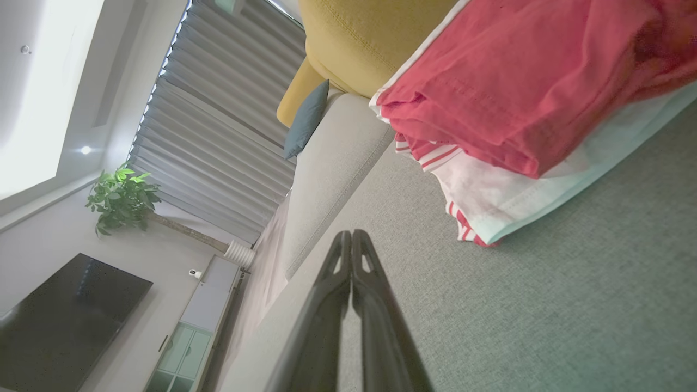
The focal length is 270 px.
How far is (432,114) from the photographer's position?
147mm

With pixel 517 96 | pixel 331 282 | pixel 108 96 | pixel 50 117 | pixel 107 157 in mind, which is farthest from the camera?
pixel 107 157

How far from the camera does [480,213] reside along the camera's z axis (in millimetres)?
165

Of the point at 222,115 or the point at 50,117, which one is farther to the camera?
the point at 222,115

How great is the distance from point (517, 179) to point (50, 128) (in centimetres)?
392.9

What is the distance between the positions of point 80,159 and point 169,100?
47.82 inches

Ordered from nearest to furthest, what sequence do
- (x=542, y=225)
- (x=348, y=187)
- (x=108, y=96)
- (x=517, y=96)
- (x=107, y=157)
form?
(x=517, y=96) < (x=542, y=225) < (x=348, y=187) < (x=108, y=96) < (x=107, y=157)

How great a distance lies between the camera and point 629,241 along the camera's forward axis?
4.68 inches

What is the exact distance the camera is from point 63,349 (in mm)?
1841

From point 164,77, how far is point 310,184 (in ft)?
11.851

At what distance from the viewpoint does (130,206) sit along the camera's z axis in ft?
9.975

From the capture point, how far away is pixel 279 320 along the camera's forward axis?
44.6 centimetres

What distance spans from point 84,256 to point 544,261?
11.551 ft

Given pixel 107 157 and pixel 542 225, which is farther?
pixel 107 157

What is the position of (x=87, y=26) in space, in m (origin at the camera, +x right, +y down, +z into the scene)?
(-2.368, -1.737, 2.266)

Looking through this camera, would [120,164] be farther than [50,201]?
Yes

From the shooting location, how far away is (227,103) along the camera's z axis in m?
3.465

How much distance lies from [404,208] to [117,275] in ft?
10.703

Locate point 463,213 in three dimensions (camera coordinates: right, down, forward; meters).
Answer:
(0.075, -0.003, 0.174)

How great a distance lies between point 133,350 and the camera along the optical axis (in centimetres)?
217.5

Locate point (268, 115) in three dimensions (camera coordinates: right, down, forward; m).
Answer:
(-1.086, -1.380, 3.591)

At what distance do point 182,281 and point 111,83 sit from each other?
2348 millimetres

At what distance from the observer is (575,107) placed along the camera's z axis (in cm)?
11.0
